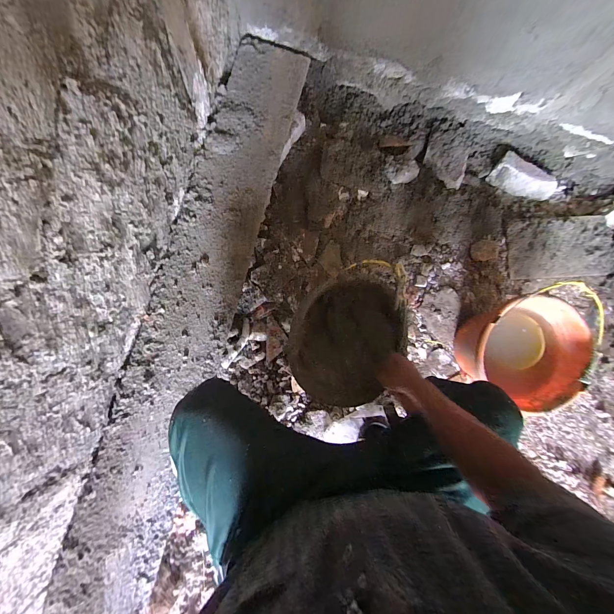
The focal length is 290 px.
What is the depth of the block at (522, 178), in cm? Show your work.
Endpoints: (496, 164), (550, 198)
True span: about 19.7 cm
Span in pixels = sqrt((550 - 496)^2 + (198 - 164)^2) = 64 px
Distance = focal length * true span / span in pixels = 290 * 19.7 / 64 = 89.3 cm
